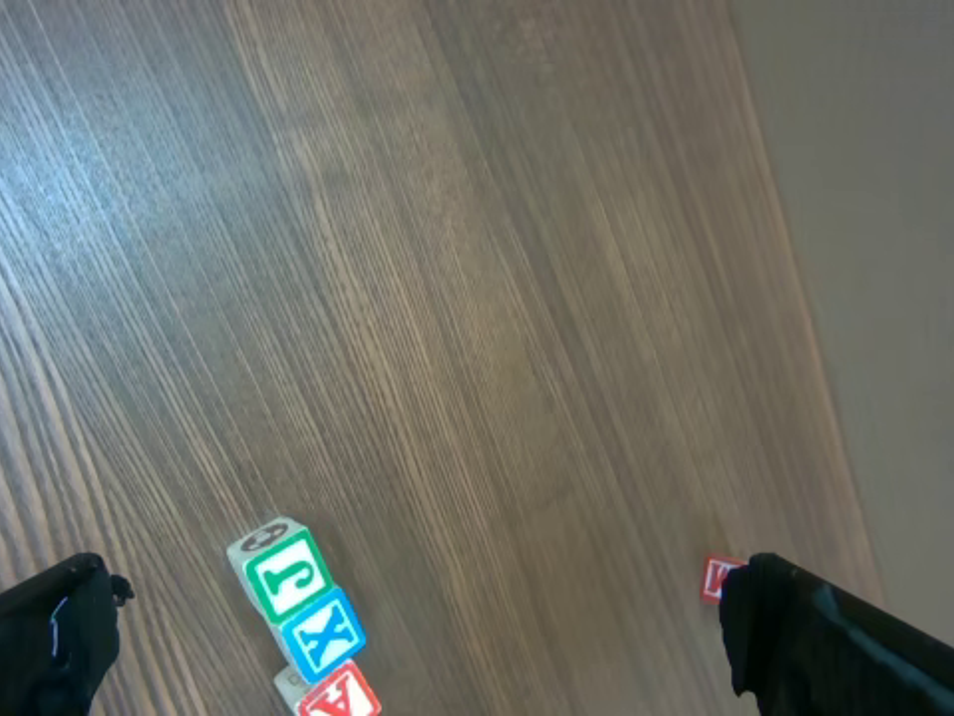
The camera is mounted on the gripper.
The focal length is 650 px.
- breadth of the green-faced cube at <277, 559>: 32 mm.
- sensor-to-green-faced cube at <277, 559> distance: 257 mm.
